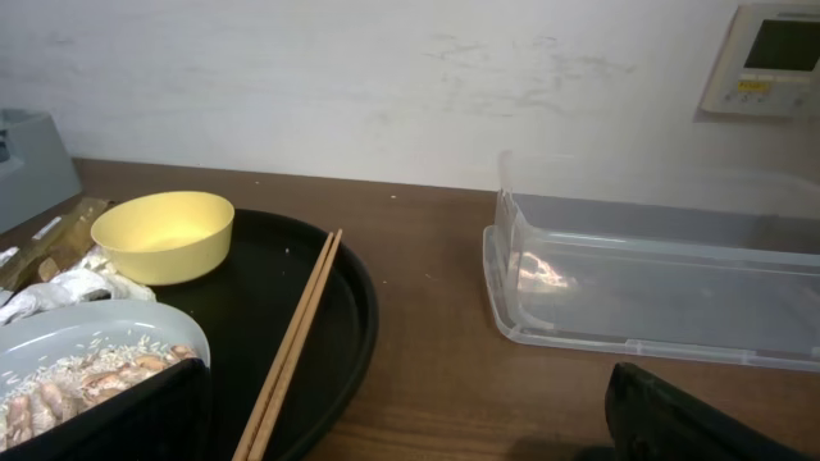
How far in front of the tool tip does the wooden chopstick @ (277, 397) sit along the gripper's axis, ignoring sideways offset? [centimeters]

about 13 centimeters

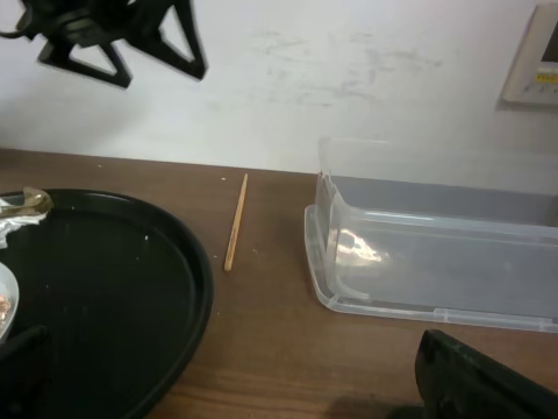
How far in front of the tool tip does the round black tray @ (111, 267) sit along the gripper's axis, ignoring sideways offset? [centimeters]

about 25 centimeters

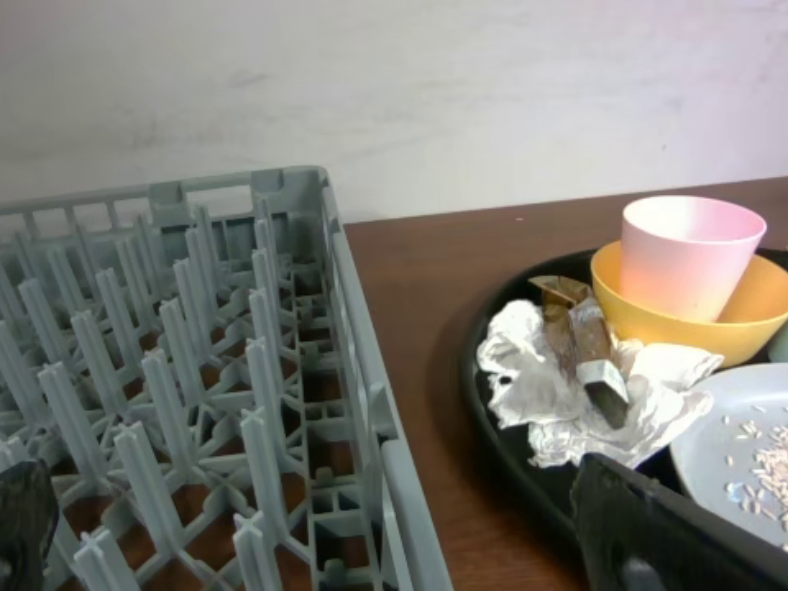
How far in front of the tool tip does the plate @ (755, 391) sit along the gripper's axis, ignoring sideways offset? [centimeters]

about 18 centimeters

